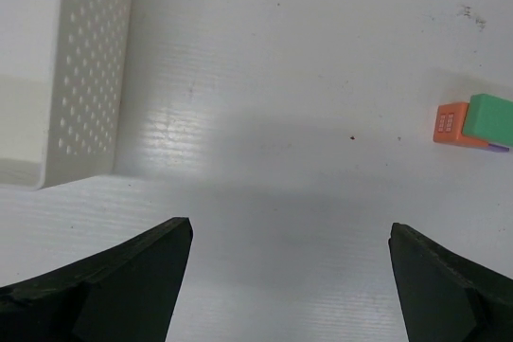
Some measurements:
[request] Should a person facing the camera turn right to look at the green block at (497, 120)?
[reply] no
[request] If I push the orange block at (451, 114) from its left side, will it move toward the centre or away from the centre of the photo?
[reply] away from the centre
